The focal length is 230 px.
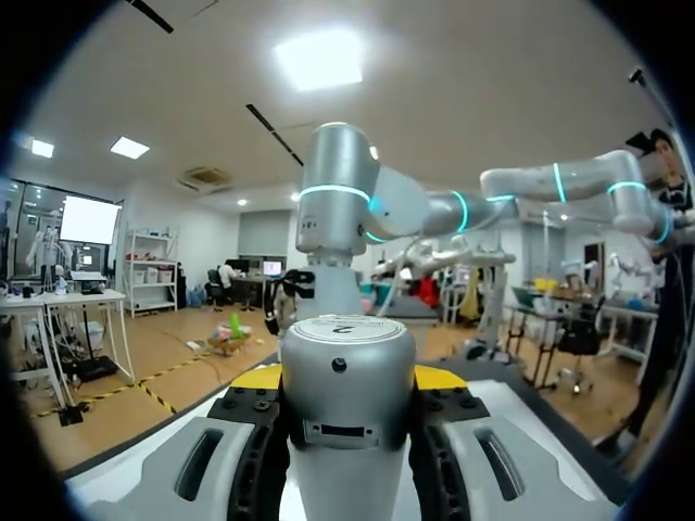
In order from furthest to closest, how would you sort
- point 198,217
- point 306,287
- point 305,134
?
point 198,217, point 305,134, point 306,287

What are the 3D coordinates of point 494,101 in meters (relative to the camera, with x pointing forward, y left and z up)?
(1.438, -1.349, 1.590)

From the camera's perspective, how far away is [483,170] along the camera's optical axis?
9.502 feet

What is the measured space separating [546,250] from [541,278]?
1.971 ft

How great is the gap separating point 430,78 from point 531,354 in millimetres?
3248

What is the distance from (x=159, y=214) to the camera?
3320 millimetres

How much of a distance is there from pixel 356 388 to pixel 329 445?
0.090 ft

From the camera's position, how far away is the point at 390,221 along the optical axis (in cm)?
34.3

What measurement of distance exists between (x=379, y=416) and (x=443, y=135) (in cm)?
292.6

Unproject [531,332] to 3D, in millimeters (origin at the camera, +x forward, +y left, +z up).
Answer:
(2738, -2835, -1023)

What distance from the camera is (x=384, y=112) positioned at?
6.521 ft

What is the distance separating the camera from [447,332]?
11.720 ft

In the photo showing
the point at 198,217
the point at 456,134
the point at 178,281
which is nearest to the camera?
the point at 456,134

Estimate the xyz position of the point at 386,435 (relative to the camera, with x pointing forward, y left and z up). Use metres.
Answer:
(0.067, -0.012, -0.061)

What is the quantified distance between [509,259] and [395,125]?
73.13 inches

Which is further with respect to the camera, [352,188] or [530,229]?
[530,229]

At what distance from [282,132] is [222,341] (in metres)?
2.498

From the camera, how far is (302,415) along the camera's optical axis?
0.226ft

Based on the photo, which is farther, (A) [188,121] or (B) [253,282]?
(B) [253,282]

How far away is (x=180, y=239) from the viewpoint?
152.28 inches

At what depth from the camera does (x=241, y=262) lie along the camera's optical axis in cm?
479.1

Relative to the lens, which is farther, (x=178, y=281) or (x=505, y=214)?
(x=178, y=281)

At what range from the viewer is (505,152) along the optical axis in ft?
7.380
